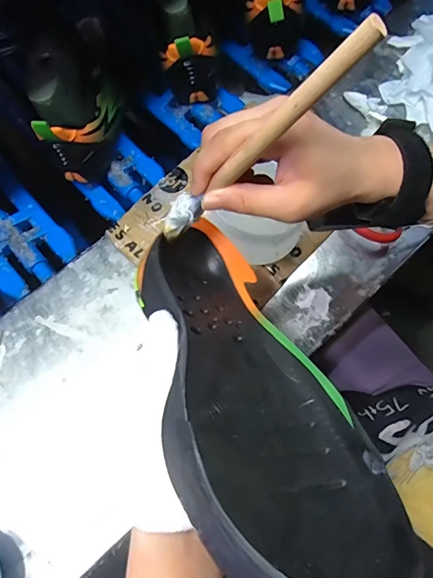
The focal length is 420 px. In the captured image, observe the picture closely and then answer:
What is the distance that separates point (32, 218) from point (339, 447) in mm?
441

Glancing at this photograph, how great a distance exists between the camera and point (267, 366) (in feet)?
0.84

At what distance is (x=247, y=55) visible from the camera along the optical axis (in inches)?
22.99

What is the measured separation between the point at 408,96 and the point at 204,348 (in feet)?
1.42

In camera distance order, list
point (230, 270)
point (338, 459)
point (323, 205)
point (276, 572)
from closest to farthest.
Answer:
point (276, 572), point (338, 459), point (323, 205), point (230, 270)

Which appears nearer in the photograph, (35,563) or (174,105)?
(35,563)

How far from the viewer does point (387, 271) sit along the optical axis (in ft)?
1.41

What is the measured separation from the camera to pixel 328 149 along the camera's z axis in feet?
0.77

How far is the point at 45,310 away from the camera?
1.396ft

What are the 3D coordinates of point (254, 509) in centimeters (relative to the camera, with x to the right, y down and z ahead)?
(1.5, 8.5, 16.3)

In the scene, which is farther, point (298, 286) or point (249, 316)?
point (298, 286)

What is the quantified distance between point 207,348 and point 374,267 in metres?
0.26

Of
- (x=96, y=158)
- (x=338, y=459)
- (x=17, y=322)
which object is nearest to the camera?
(x=338, y=459)

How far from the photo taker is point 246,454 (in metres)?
0.19

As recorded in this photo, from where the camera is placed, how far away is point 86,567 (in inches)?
13.89

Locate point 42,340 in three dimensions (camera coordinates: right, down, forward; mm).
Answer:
(-172, 50, 416)

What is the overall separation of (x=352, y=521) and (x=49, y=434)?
0.31 m

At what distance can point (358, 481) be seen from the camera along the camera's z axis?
7.41 inches

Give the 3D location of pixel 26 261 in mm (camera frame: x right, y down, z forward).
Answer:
(-214, -31, 474)

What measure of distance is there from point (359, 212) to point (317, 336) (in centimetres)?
15.3

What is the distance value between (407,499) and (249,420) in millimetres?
83

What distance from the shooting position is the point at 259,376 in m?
0.24

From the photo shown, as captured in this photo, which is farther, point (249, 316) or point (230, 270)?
point (230, 270)
